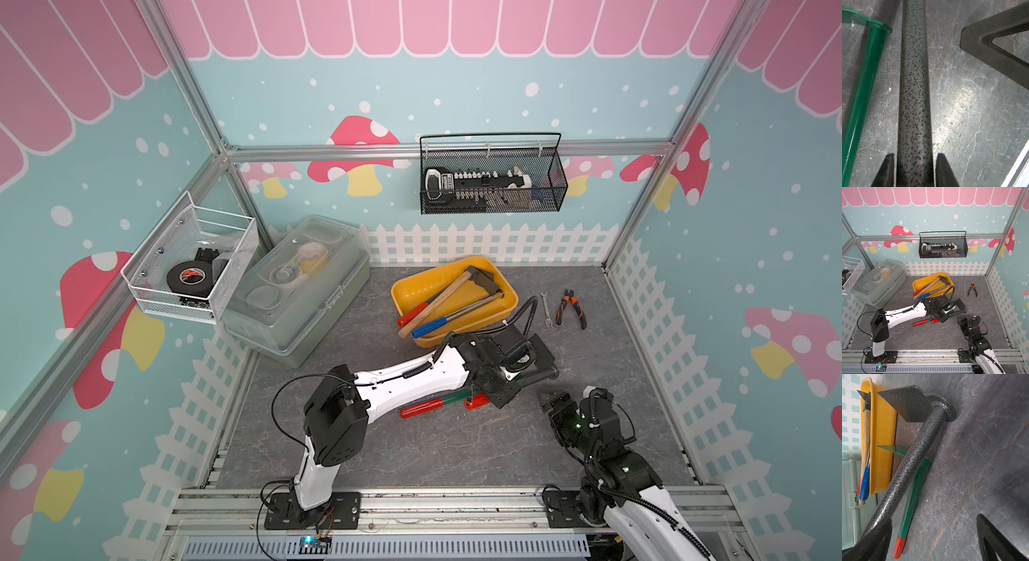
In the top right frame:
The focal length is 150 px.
Could you estimate how far the green hoe seen at <859, 90> is from the camera? Answer: That's 168 mm.
Tell me the distance from the camera to point <942, 32>. Answer: Roughly 208 mm.
What depth would a depth sensor at the camera report for the small hoe seen at <913, 67>? Answer: Roughly 102 mm from the viewpoint.
Report the point-to-point distance between point <949, 80> and the small hoe seen at <913, 67>. Answer: Estimated: 121 mm.
Out of point <1013, 157> and point <949, 80>, which one is the farther away? Answer: That's point <1013, 157>.
the depth at point <897, 44>? Answer: Roughly 195 mm.
